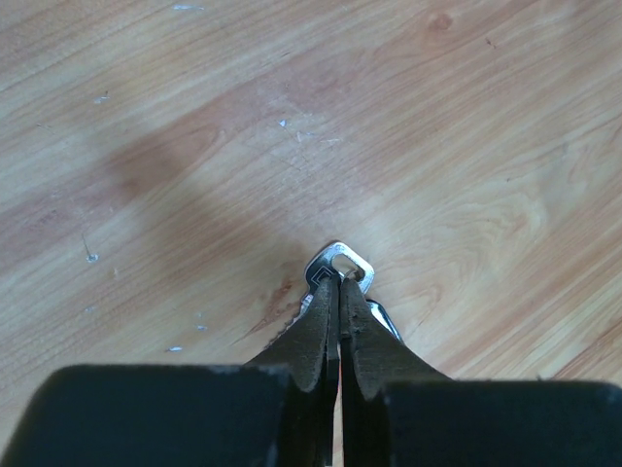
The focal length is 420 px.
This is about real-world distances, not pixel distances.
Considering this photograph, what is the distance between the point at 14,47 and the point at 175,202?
0.173ft

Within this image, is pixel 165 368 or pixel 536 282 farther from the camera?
pixel 536 282

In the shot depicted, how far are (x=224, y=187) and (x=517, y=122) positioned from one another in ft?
0.379

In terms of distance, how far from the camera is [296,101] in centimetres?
13.2

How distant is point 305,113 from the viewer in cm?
13.3

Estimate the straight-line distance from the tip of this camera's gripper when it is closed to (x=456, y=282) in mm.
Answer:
59

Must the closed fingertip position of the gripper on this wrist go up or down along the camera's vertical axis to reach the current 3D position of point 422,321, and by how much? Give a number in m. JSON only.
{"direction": "down", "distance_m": 0.019}

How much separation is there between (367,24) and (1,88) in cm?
10.1

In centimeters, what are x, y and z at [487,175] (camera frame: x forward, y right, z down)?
(16.4, 7.1, -2.3)

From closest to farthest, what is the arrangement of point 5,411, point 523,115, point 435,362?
1. point 5,411
2. point 523,115
3. point 435,362

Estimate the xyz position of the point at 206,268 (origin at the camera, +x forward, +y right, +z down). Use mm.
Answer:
(139, -33, 11)

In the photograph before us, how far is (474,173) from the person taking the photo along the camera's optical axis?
16.1cm

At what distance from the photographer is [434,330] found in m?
0.180

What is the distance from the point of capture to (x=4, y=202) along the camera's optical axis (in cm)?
11.6

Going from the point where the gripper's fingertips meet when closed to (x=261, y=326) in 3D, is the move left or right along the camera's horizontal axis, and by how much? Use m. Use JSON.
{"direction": "left", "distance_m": 0.027}

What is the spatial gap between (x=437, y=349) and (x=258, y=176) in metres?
0.113

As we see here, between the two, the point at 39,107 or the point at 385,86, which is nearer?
the point at 39,107

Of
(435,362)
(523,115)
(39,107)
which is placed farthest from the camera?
(435,362)

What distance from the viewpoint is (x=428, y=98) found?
0.477 feet

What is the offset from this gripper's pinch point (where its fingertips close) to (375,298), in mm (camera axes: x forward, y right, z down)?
(15, 16, 7)

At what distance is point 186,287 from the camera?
0.139 m

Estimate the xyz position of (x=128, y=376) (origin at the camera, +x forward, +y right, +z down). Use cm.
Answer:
(3.4, -1.4, 1.1)

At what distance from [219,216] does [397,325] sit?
86 mm

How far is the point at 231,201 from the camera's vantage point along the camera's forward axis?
0.135 m

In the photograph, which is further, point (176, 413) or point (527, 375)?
point (527, 375)

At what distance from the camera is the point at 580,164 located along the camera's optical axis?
179 mm

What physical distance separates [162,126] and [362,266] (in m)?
0.082
